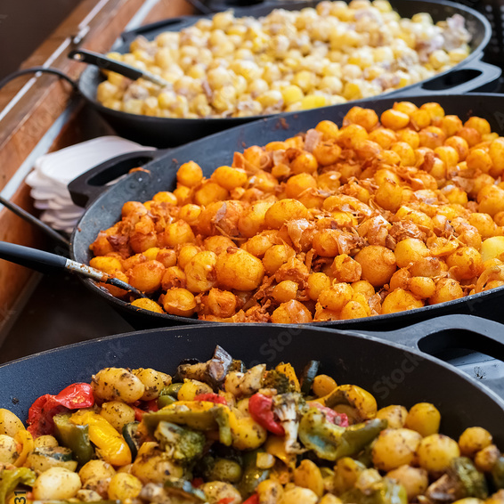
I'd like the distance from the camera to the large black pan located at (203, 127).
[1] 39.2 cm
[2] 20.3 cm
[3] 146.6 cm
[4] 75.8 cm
3
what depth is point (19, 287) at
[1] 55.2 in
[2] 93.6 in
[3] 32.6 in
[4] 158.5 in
1
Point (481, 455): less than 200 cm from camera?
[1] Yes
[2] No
1
